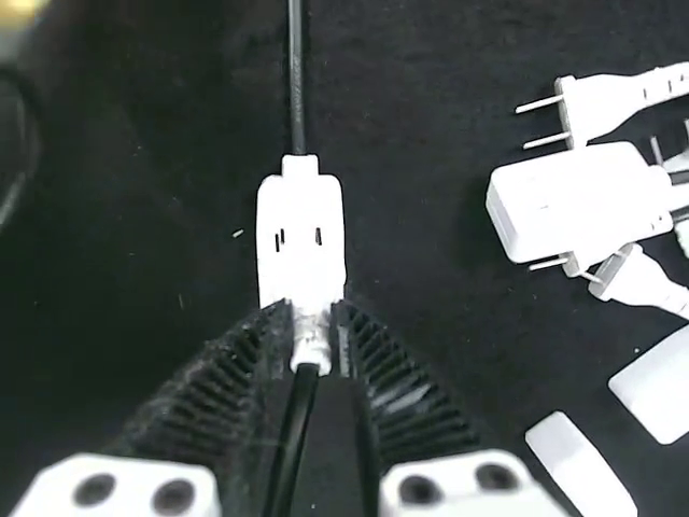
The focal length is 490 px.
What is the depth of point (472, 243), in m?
0.19
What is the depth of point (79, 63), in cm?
15.9
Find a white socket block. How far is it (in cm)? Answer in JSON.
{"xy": [576, 206], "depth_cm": 15.6}
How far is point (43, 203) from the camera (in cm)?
17.5
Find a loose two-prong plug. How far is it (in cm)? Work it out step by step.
Location: (619, 99)
Endpoints: (600, 75), (607, 133)
Size in pixels = sqrt((607 - 600)^2 + (133 - 75)^2) = 58 px
Real size ≈ 1.9 cm
Distance from the camera = focal length * real size / size in pixels = 490 * 1.9 / 58 = 16.1 cm
